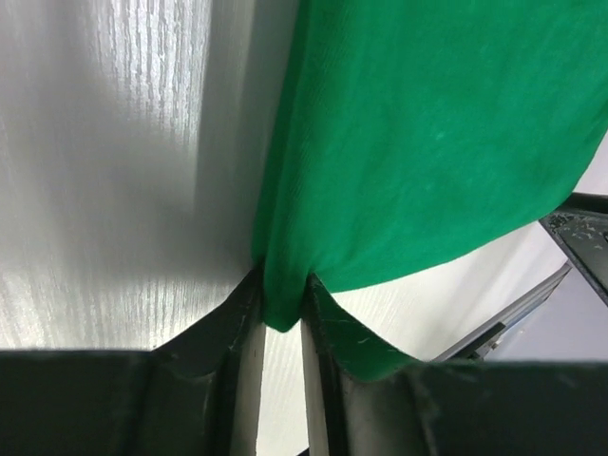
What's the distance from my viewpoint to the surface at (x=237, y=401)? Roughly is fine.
7 centimeters
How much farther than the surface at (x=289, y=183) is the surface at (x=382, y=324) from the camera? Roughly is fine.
15 centimeters
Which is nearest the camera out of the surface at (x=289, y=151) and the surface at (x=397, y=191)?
the surface at (x=289, y=151)
